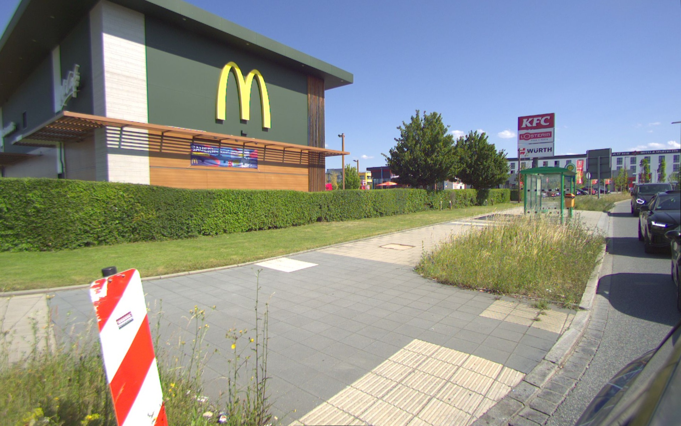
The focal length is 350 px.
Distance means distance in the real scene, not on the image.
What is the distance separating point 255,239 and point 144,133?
28.1 feet

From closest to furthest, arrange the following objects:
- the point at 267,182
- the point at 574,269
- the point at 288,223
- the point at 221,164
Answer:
the point at 574,269 → the point at 288,223 → the point at 221,164 → the point at 267,182

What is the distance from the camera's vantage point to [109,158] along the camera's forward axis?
1418 centimetres

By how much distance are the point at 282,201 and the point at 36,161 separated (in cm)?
1932

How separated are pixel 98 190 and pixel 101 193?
98 millimetres

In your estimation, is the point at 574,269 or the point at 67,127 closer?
the point at 574,269

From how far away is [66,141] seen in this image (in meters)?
17.7

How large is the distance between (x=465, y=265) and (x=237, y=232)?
25.9ft

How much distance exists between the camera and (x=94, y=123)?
13503 millimetres

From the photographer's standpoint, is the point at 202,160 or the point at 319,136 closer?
the point at 202,160

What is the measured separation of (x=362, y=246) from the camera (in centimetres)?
949

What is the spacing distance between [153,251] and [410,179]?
59.0 feet

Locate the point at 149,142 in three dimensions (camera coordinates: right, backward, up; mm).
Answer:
(-8137, -15358, 2774)

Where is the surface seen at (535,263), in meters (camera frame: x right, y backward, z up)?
(3.72, -6.56, -0.98)

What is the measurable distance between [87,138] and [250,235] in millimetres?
10212

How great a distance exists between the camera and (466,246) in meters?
7.58

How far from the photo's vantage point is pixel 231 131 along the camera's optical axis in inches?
726

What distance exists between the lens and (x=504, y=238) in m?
8.39

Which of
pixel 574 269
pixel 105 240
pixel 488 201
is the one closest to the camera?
pixel 574 269

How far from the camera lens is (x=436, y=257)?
7.42 meters

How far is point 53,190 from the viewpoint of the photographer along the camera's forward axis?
27.7 ft

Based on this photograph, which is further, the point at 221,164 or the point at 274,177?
the point at 274,177

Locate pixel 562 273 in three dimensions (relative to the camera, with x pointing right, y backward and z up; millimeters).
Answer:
(4098, -6367, -1130)
